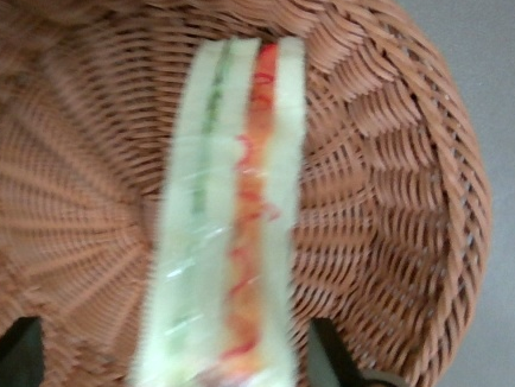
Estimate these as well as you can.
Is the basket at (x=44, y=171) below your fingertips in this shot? No
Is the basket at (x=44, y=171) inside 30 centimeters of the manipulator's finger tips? Yes
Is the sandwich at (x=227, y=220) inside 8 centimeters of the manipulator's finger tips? Yes
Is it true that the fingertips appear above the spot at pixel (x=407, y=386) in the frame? Yes
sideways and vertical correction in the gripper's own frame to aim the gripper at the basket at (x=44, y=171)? Left by 8.2 centimeters, up by 3.9 centimeters
